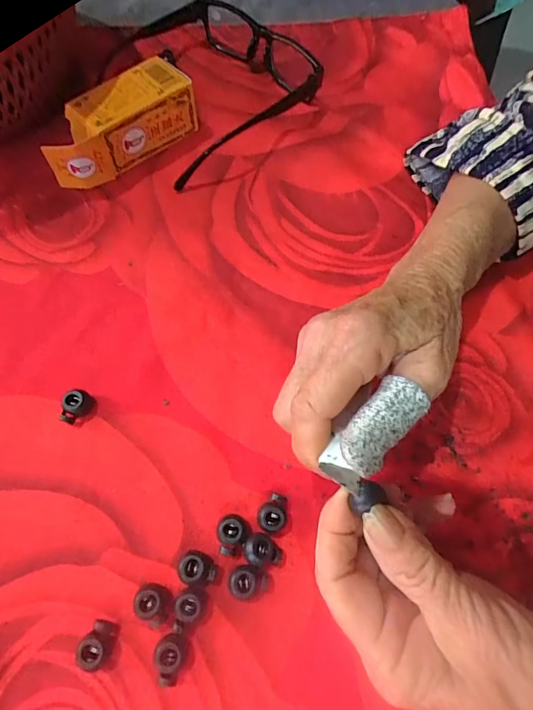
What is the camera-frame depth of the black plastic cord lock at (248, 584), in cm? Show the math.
Opposite edges: (227, 582), (268, 582)
True span across the line of sight: about 2.0 cm
Apparent span = 268 - 227 = 41 px
Focal length: about 420 px
Depth = focal length * true span / apparent span = 420 * 2.0 / 41 = 20.5 cm
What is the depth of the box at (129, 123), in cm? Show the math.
Opposite edges: (48, 165), (191, 83)
True span across the line of sight: about 11.8 cm
Apparent span = sqrt((191 - 48)^2 + (165 - 83)^2) = 165 px
Depth = focal length * true span / apparent span = 420 * 11.8 / 165 = 30.0 cm
